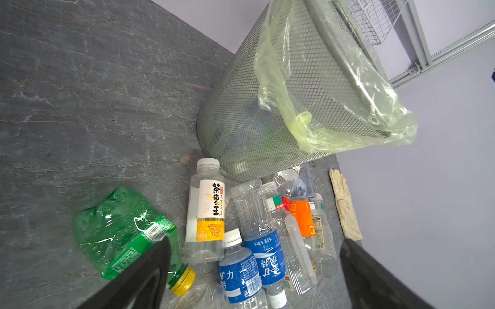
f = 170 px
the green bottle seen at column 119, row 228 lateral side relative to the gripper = left
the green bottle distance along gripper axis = 8.8 cm
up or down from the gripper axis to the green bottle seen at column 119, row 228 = down
